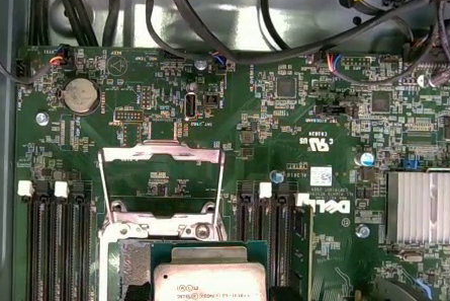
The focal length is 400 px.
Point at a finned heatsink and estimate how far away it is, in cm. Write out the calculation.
Position in the image: (433, 206)
Edges: (429, 171), (429, 244)
Apparent span = 244 - 171 = 73 px
Physical span ≈ 4.3 cm
Depth = focal length · physical span / apparent span = 400 · 4.3 / 73 = 23.6 cm
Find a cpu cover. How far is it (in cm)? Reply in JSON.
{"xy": [163, 151], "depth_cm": 24.0}
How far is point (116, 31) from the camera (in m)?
0.256
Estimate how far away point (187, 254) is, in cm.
14.8
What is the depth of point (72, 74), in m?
0.241
